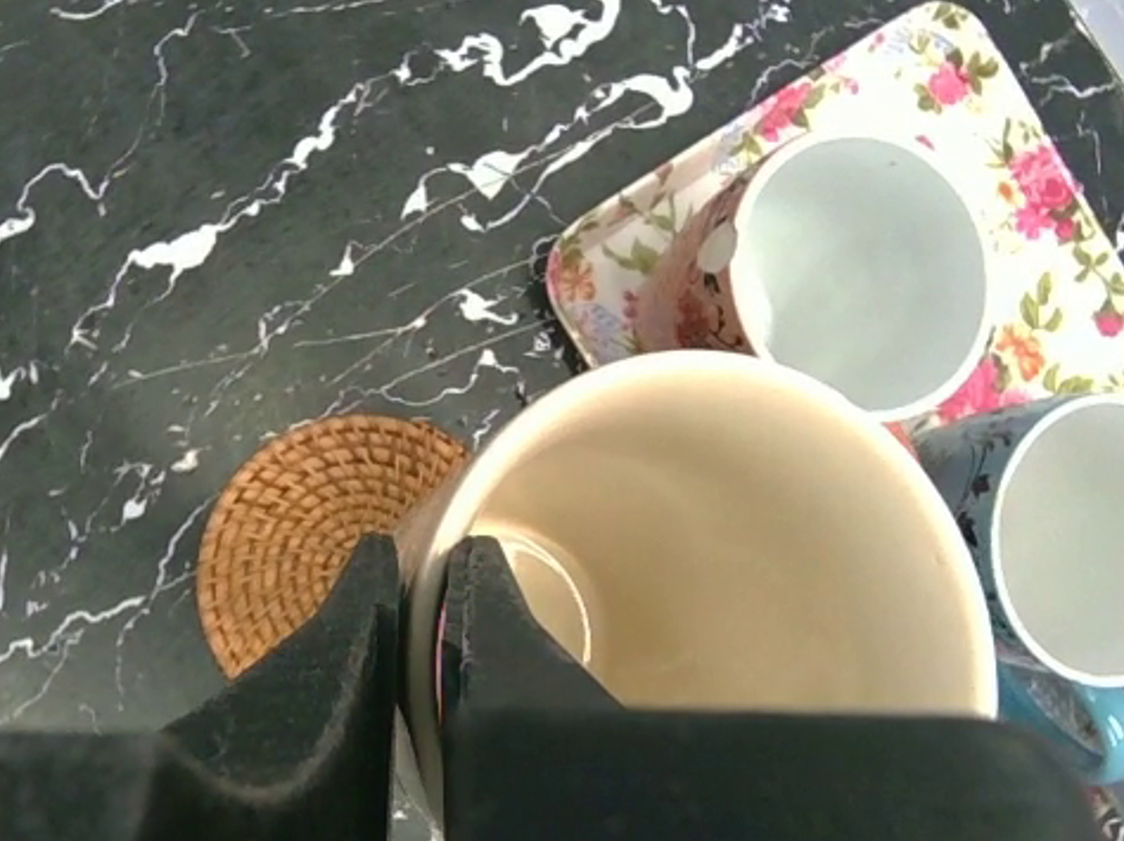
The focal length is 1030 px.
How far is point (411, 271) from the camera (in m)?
0.351
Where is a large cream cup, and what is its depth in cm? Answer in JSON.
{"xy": [712, 546], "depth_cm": 19.3}
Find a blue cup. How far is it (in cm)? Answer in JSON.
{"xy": [1103, 534], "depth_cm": 32.5}
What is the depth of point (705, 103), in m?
0.382
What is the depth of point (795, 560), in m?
0.180
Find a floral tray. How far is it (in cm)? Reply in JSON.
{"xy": [617, 249], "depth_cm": 36.7}
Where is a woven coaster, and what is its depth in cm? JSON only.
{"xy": [309, 534], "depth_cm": 33.3}
